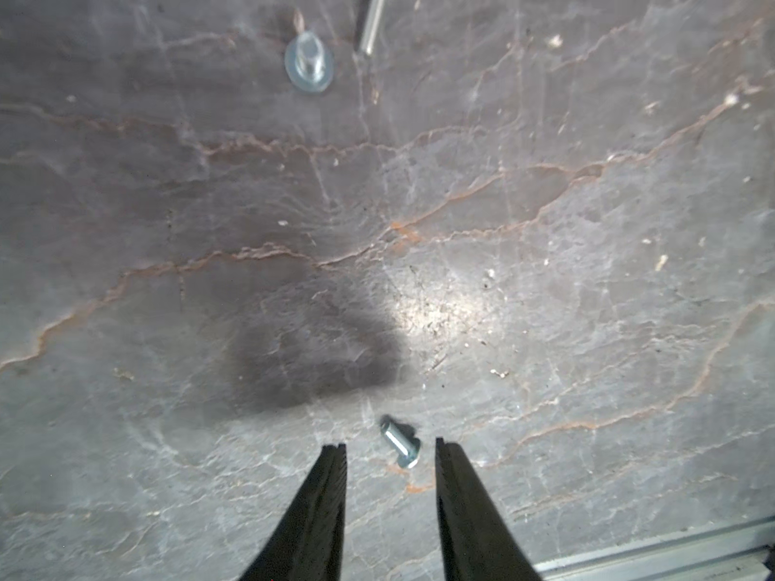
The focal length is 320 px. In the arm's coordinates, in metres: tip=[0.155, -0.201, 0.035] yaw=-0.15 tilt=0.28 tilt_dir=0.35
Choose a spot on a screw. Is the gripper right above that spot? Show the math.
Screw: at (405, 444)
Spot straight below the gripper: (369, 409)
Offset right in the image ~ 0.014 m
Offset up in the image ~ -0.016 m
Image right, in the arm's axes = (cos(yaw), sin(yaw)) = (cos(-0.15), sin(-0.15)) = (0.989, -0.149)
Image up, in the arm's axes = (-sin(yaw), cos(yaw)) = (0.149, 0.989)
Move = offset right * image right + offset up * image up = 0.014 * (0.989, -0.149) + (-0.016) * (0.149, 0.989) = (0.011, -0.018) m
New position = tip + move = (0.155, -0.201) + (0.011, -0.018) = (0.166, -0.219) m
Length of the move = sqrt(0.011**2 + (-0.018)**2) = 0.021 m
Lined up (within 0.02 m)? 0.021 >= 0.02, so no
